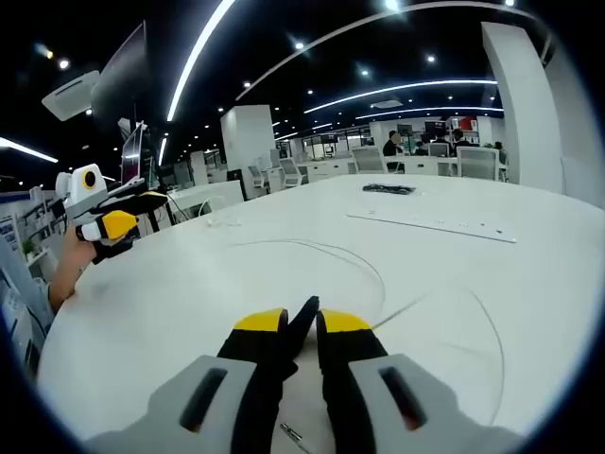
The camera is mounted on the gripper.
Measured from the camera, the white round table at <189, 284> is 0.21 metres away.
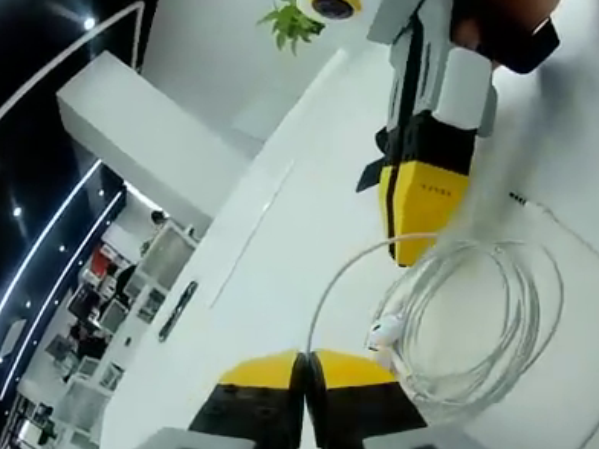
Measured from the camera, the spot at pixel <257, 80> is 2.79 metres away.
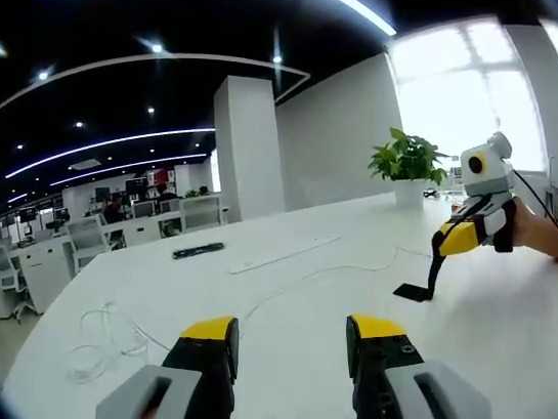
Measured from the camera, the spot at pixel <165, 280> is 0.39 metres away.
